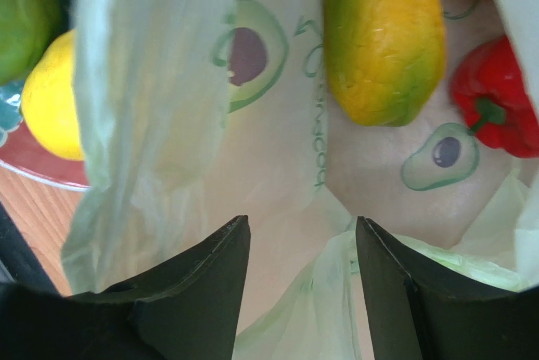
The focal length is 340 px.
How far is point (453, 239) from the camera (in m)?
0.267
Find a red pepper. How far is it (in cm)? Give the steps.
Pixel: (496, 97)
Opposite edges: (473, 49), (510, 154)
Size in the image = sqrt((510 - 473)^2 + (154 - 49)^2) = 111 px
Physical size: about 6.9 cm
Depth = focal length * physical size / size in the image = 340 * 6.9 / 111 = 21.1 cm
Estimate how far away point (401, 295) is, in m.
0.084
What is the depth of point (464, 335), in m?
0.053
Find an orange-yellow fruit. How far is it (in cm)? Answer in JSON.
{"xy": [382, 55], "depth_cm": 16.1}
